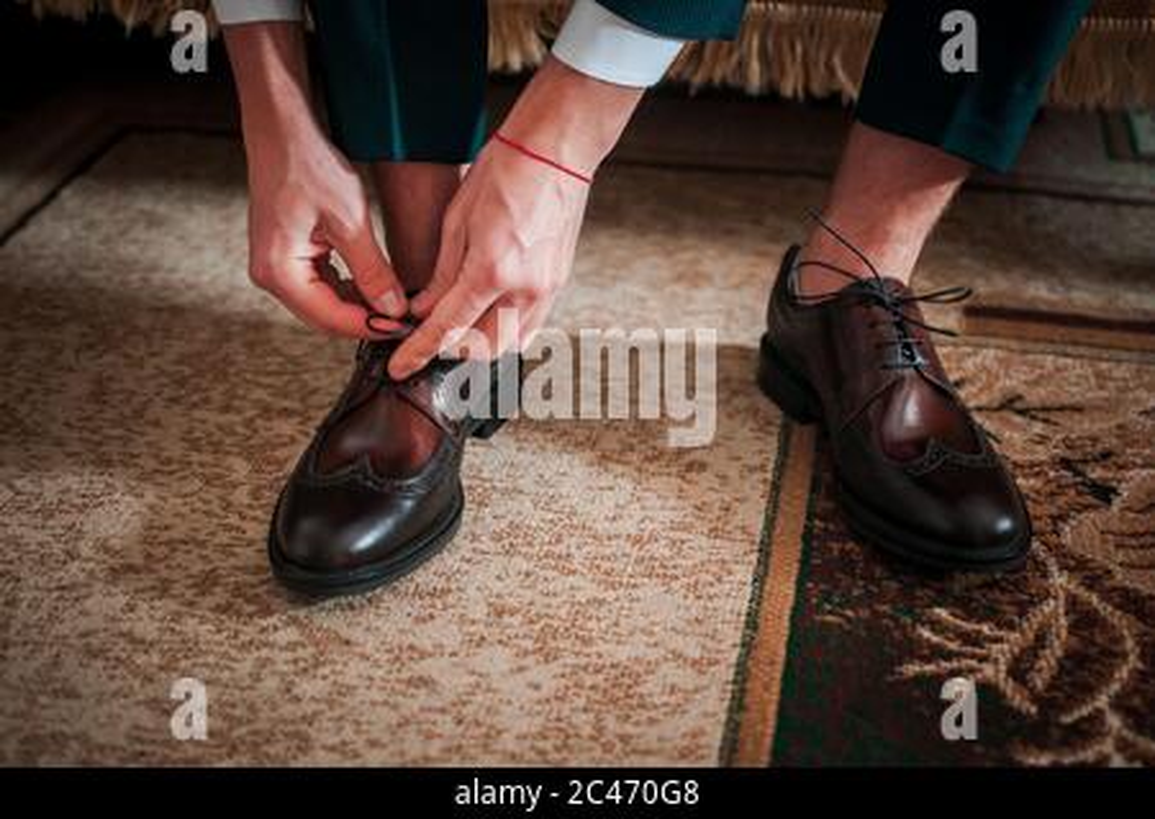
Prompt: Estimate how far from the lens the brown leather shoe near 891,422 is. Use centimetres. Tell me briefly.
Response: The estimated depth of the brown leather shoe near 891,422 from the camera is 108.6 centimeters.

